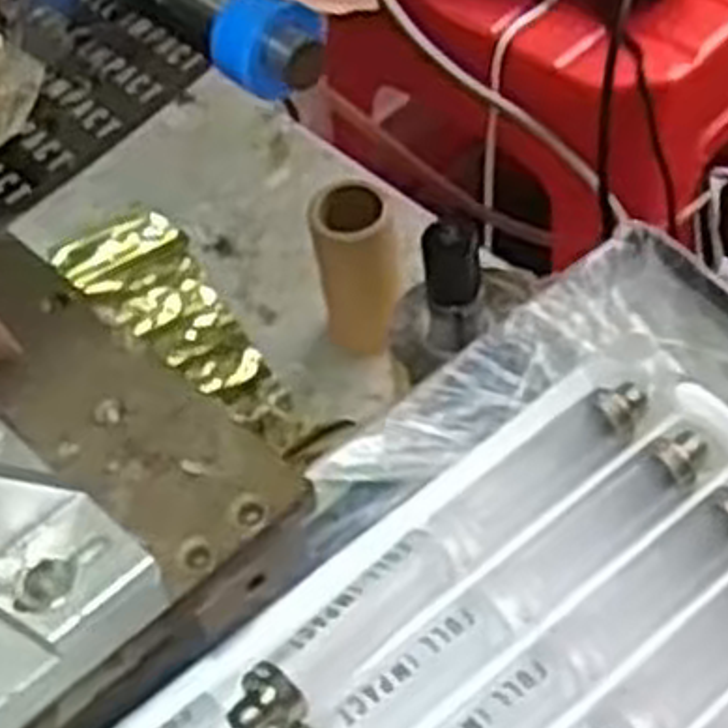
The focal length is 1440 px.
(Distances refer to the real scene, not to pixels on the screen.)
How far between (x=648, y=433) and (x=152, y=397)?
0.537 ft

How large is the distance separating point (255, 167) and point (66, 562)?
1.070 feet

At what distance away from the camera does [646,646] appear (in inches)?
17.13

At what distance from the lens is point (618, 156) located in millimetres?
895

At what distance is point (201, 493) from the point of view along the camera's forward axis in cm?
43.0

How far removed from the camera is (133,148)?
2.284 feet

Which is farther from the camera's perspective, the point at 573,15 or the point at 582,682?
the point at 573,15

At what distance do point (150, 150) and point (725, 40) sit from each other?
418 millimetres

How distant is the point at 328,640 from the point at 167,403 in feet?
0.291

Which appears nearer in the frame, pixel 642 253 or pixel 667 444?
pixel 667 444

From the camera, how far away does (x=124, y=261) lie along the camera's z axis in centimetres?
65.2

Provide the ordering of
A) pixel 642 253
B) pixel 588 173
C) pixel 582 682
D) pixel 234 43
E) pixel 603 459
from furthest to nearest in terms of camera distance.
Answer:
pixel 588 173 → pixel 642 253 → pixel 603 459 → pixel 582 682 → pixel 234 43

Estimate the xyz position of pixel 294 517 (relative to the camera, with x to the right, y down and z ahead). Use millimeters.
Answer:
(-20, 45, 425)

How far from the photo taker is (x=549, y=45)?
916mm

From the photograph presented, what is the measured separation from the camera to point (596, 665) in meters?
0.433

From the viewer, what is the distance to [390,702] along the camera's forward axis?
42.1cm

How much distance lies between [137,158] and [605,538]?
33.3cm

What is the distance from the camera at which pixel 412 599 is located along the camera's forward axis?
0.450 meters

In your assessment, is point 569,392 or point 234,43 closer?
point 234,43

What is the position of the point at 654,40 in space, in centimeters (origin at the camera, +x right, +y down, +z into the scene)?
(18.5, -20.6, 91.7)

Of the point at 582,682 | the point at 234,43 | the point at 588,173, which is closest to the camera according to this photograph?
the point at 234,43

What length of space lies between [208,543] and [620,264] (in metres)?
0.200

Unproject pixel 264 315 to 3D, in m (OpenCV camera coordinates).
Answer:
(-0.042, -0.020, 0.618)
